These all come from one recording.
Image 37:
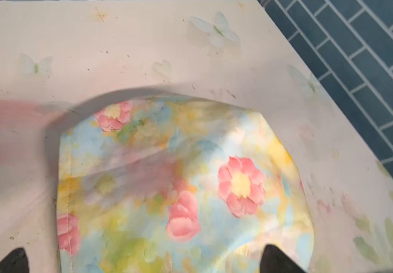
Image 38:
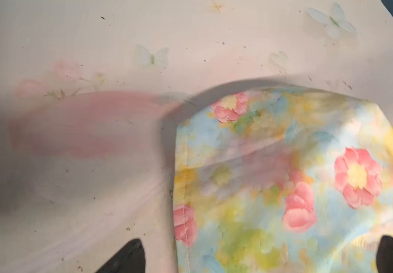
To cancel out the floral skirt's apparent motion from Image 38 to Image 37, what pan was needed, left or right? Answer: left
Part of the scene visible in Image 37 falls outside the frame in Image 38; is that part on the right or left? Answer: right
